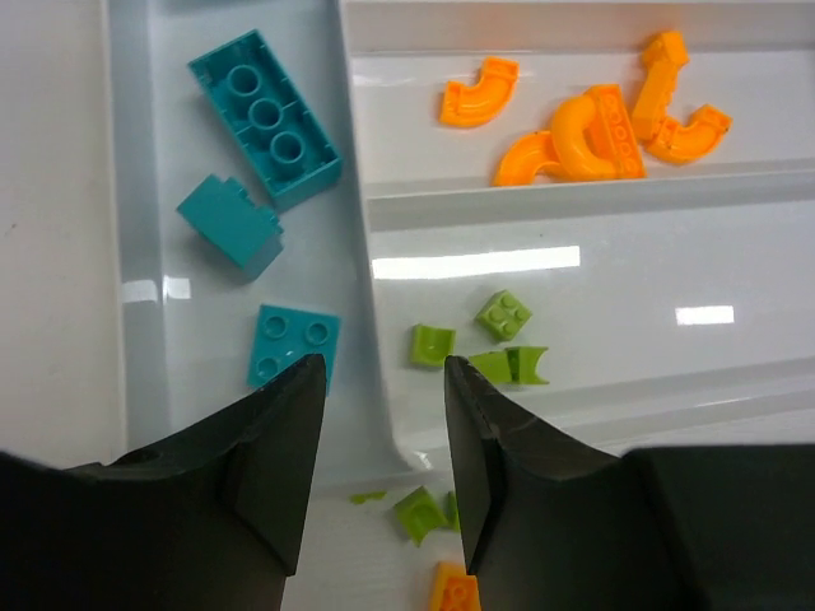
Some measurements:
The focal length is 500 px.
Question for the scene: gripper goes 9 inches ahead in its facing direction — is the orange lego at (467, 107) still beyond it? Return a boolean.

False

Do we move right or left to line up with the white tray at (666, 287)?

right

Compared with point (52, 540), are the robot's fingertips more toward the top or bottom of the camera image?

Top

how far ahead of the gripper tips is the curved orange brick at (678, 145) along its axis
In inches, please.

5.1

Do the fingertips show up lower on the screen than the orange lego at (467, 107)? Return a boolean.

True

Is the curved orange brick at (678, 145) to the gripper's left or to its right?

right

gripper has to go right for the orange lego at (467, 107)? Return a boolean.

True

